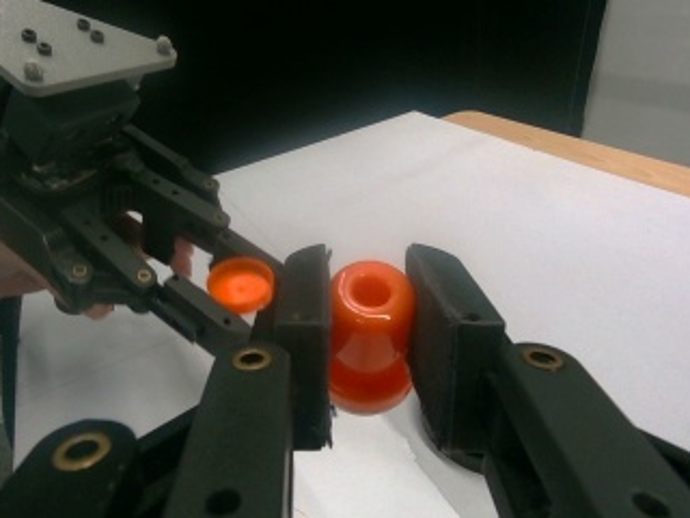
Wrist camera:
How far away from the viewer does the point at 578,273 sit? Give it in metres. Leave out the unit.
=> 0.322
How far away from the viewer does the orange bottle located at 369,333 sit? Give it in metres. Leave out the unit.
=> 0.091
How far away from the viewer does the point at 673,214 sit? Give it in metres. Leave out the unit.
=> 0.366
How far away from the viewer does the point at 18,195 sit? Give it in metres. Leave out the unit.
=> 0.171
